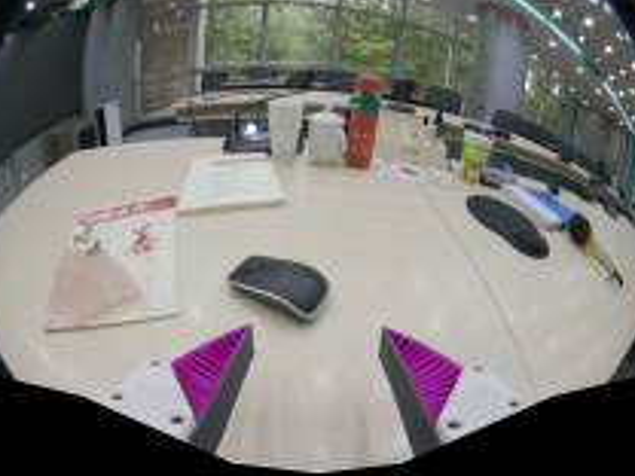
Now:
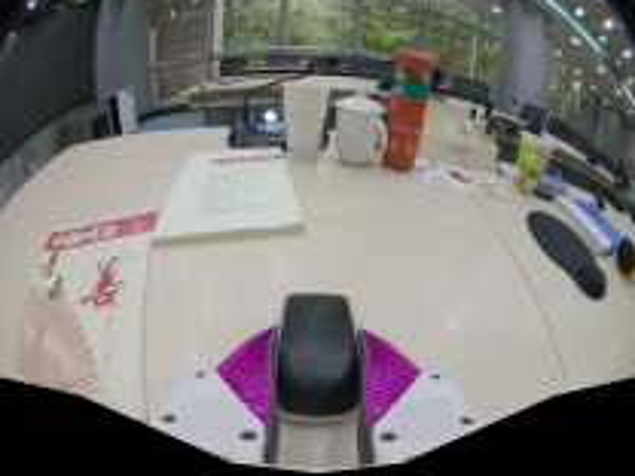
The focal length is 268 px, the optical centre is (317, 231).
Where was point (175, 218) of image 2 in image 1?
[193, 197]
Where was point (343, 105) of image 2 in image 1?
[314, 118]
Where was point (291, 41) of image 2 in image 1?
[270, 54]
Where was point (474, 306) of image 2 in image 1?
[406, 248]
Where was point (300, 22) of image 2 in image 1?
[279, 35]
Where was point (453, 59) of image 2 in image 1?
[430, 69]
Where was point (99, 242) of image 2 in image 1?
[130, 216]
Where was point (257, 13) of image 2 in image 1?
[239, 26]
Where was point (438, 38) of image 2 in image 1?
[415, 49]
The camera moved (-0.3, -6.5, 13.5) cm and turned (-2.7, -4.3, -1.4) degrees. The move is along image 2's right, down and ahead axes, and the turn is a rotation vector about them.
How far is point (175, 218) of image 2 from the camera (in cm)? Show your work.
Same point in image 1: (193, 197)
Lens distortion: too large to triangulate
Depth ≈ 30.0 cm
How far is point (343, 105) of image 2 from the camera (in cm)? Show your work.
Same point in image 1: (314, 118)
Lens distortion: too large to triangulate
Depth ≈ 41.2 cm
